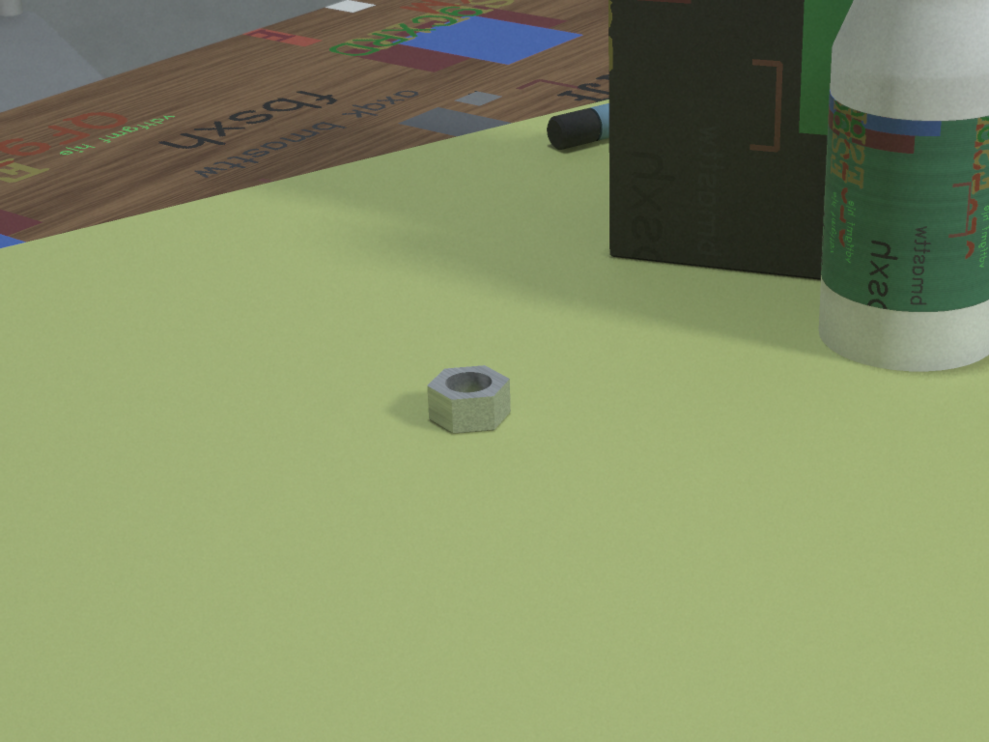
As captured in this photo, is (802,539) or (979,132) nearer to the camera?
(802,539)

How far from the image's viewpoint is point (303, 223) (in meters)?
0.532

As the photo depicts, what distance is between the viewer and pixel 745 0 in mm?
459

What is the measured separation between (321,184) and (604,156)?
0.088m

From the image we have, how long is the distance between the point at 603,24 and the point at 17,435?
0.366m

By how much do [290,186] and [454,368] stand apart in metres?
0.157

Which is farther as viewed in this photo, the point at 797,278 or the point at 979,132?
the point at 797,278

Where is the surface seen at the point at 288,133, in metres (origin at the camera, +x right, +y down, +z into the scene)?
(-0.067, -0.077, 0.609)

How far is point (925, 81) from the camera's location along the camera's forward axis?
1.324ft

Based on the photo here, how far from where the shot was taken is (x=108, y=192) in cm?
56.4

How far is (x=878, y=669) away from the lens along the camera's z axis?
0.326 m

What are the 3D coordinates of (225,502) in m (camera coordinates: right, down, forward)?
(-0.056, 0.027, 0.387)

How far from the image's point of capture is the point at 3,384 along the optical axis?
0.442 meters

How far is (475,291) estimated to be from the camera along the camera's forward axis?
0.484 meters

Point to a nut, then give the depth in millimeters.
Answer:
(468, 399), 408 millimeters

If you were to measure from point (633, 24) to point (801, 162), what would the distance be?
0.180 feet

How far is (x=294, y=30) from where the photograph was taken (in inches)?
28.53
